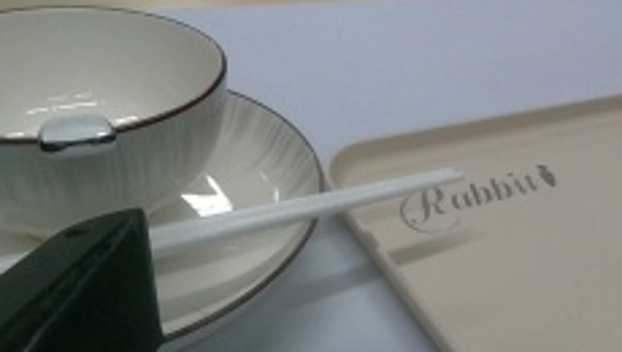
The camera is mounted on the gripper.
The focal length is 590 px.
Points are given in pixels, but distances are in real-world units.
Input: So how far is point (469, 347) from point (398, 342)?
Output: 1.0 inches
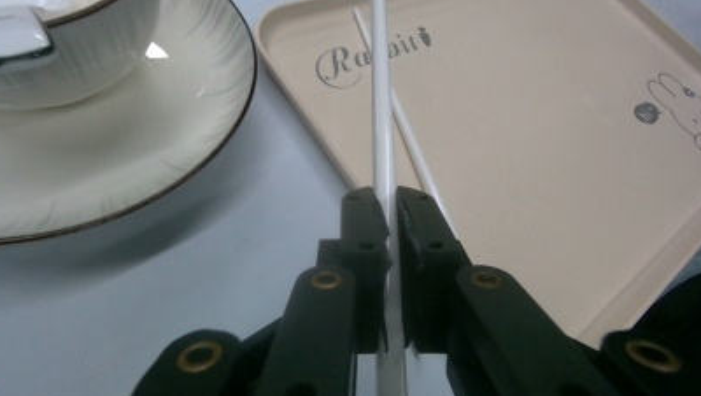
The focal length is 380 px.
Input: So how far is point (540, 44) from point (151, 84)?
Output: 11.5 inches
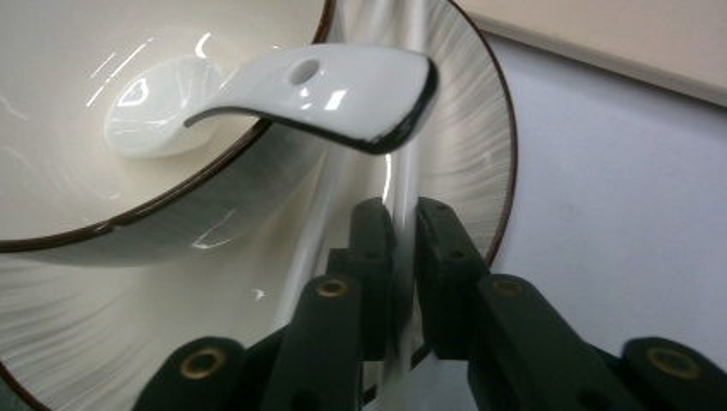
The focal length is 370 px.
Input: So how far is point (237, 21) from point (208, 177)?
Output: 3.2 inches
